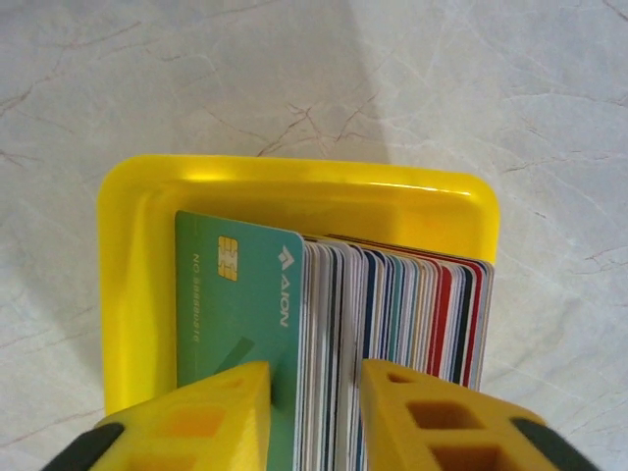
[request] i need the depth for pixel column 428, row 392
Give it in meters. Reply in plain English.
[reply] Pixel column 428, row 392 sits about 0.073 m away.
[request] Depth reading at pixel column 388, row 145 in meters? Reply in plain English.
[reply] Pixel column 388, row 145 sits about 0.130 m away.
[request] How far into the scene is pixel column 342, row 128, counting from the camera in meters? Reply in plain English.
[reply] Estimated at 0.126 m.
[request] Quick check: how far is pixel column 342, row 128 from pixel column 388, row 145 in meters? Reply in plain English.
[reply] Best guess: 0.017 m.
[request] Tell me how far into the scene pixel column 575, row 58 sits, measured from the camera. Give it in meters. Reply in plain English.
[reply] Close to 0.135 m.
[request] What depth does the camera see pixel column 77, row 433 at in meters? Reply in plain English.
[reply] I'd estimate 0.129 m.
